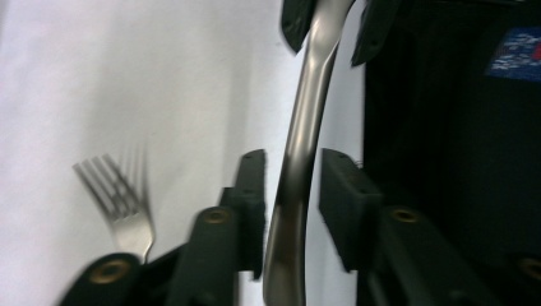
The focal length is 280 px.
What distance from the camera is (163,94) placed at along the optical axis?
178 millimetres

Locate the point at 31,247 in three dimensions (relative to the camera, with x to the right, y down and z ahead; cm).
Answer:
(-14.4, 5.7, 16.6)

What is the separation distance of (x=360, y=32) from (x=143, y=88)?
141 mm

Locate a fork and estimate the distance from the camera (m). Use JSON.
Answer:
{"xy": [120, 204], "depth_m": 0.168}

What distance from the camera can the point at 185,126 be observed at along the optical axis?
175 mm

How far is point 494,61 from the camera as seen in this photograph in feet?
0.65

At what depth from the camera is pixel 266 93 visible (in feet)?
0.58

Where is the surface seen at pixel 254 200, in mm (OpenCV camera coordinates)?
(-4, 13, 76)

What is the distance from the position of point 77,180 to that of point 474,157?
0.862ft

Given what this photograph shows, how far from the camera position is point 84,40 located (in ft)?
0.60

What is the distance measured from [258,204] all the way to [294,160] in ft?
0.07

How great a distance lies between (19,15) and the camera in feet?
0.61

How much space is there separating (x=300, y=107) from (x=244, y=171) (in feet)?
0.09

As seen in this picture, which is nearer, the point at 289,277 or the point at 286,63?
the point at 289,277

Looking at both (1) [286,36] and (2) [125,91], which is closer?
(1) [286,36]

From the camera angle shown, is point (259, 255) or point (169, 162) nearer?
point (259, 255)

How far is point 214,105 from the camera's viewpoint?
0.580 feet

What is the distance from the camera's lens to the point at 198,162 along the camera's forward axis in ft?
0.56
